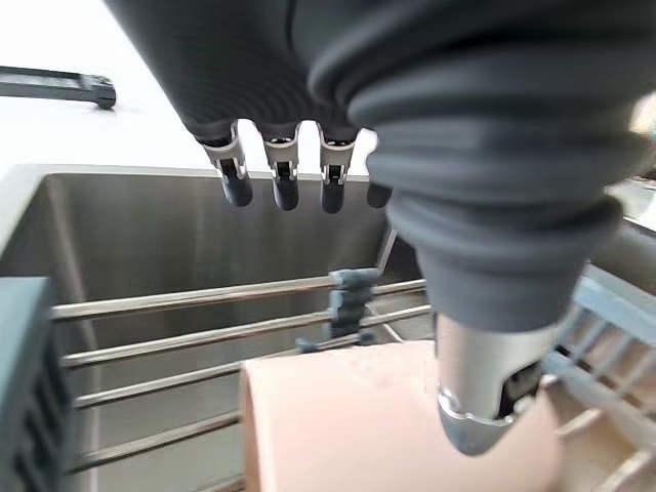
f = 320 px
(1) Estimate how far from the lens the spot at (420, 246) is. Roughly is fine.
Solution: 6 centimeters
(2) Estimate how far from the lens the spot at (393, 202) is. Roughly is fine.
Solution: 7 centimeters
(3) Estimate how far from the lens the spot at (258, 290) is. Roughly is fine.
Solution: 22 centimeters
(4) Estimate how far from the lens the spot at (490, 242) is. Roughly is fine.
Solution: 5 centimeters
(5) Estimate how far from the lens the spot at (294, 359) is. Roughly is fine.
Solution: 15 centimeters
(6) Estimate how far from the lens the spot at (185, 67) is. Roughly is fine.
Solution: 7 centimeters
